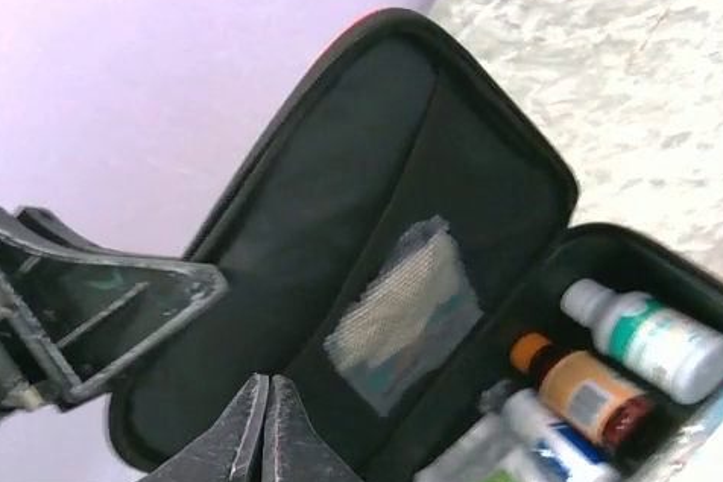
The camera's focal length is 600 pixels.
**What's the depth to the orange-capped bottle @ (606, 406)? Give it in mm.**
In this image, the depth of the orange-capped bottle @ (606, 406) is roughly 368 mm.

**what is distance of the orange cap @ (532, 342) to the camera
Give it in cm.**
In camera coordinates, the orange cap @ (532, 342) has a depth of 42.8 cm.

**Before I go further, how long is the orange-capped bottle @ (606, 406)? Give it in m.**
In real life, the orange-capped bottle @ (606, 406) is about 0.101 m long.

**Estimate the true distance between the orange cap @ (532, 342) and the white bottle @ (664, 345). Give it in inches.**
The direct distance between the orange cap @ (532, 342) and the white bottle @ (664, 345) works out to 3.5 in.

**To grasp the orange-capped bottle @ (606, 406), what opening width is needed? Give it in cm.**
Side to side, the width of the orange-capped bottle @ (606, 406) is about 4.2 cm.

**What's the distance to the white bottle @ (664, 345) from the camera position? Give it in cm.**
The white bottle @ (664, 345) lies at roughly 35.3 cm from the camera.

